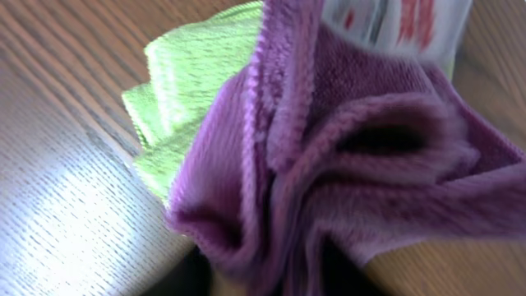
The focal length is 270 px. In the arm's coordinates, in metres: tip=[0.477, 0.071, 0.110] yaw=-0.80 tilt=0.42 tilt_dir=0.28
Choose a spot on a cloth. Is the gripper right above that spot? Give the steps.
Cloth: pixel (198, 54)
Spot straight below the gripper: (232, 178)
Offset right in the picture ~ -0.024 m
Offset up in the picture ~ 0.076 m
Picture right, in the arm's axes = (cos(yaw), sin(yaw)) = (cos(-0.80), sin(-0.80)) = (0.697, -0.717)
Picture up, in the arm's axes = (-sin(yaw), cos(yaw)) = (0.717, 0.697)
Move = offset right * picture right + offset up * picture up = -0.024 * (0.697, -0.717) + 0.076 * (0.717, 0.697) = (0.038, 0.070) m
Target = tip + move = (0.477, 0.071) + (0.038, 0.070) = (0.515, 0.141) m
Length of the move = sqrt(0.038**2 + 0.070**2) = 0.080 m
Lined up (within 0.02 m)? 0.080 >= 0.02, so no
